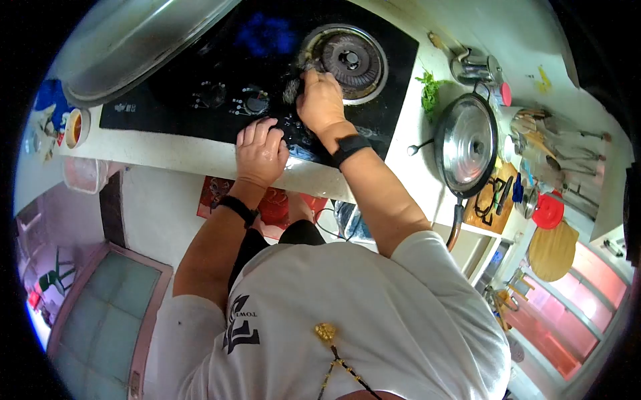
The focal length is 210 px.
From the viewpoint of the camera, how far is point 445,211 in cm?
63.1

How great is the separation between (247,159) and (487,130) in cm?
70.1

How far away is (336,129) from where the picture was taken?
0.319 m

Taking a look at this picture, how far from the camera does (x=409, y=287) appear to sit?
199 millimetres

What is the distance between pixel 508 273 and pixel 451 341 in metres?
1.806

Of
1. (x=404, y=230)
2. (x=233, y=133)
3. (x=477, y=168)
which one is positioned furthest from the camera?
(x=477, y=168)

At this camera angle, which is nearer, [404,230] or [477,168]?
[404,230]

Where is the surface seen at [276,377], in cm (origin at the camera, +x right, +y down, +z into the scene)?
(-4.1, 13.0, 12.1)

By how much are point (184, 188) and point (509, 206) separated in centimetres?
182.9

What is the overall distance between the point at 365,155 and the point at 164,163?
415 millimetres

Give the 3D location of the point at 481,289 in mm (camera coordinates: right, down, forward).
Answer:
(1318, 640, 1300)

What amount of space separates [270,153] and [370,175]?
0.187 m

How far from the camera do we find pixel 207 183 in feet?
3.432

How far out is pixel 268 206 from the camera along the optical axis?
3.935 ft

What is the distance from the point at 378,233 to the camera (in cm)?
30.7

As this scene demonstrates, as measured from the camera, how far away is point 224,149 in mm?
368

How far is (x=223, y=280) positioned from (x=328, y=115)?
0.304 m

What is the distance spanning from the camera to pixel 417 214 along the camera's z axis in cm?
28.6

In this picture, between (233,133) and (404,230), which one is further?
(233,133)

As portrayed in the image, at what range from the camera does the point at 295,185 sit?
459mm

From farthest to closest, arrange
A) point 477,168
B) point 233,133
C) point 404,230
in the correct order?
point 477,168 > point 233,133 > point 404,230

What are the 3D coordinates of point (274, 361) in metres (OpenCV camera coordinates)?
(-0.043, 0.122, 0.135)
